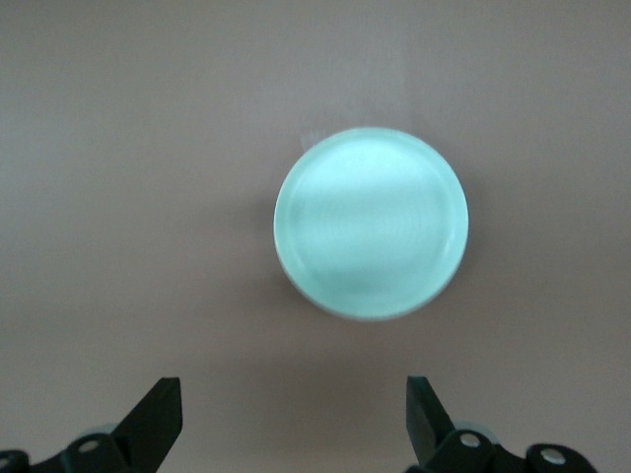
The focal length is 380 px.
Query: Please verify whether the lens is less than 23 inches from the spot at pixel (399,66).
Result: Yes.
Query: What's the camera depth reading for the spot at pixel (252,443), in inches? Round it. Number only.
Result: 18
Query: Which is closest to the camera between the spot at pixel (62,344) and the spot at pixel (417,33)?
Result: spot at pixel (417,33)
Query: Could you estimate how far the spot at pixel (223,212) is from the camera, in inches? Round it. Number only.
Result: 15
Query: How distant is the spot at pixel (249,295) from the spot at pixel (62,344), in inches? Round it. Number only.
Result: 9
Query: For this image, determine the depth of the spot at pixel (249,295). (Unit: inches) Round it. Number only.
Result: 16
